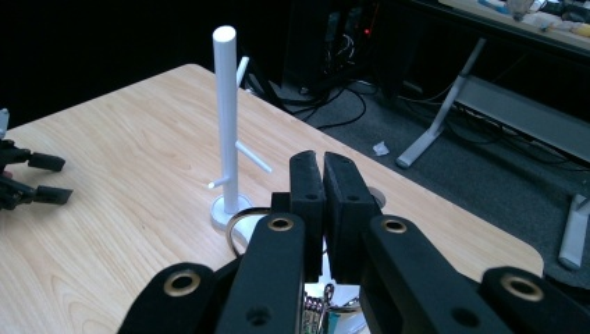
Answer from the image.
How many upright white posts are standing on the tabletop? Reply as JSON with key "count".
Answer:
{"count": 1}
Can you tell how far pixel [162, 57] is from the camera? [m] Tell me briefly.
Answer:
In camera coordinates, pixel [162, 57] has a depth of 1.113 m.
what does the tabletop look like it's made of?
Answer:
It looks like light wood or a wood-grain laminate.
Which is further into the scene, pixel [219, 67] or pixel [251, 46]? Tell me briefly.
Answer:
Of pixel [219, 67] and pixel [251, 46], the one farther from the camera is pixel [251, 46].
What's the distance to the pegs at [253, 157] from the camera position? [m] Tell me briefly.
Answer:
The range from the camera to the pegs at [253, 157] is 0.351 m.
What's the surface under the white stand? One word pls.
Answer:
Table
